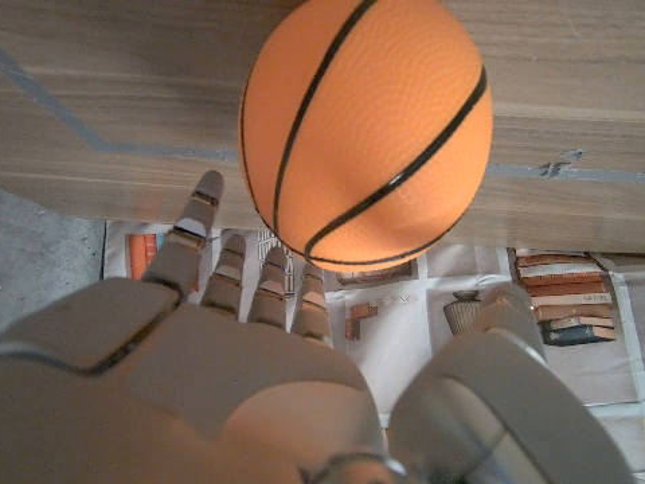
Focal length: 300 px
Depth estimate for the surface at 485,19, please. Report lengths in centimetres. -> 15.1 centimetres
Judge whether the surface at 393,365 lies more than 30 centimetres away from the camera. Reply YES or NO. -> YES
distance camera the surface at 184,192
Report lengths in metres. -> 0.377 metres
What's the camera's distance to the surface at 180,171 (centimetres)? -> 32.1 centimetres
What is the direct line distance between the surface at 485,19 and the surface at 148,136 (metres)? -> 0.255 metres
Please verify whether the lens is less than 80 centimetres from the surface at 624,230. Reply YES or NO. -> YES
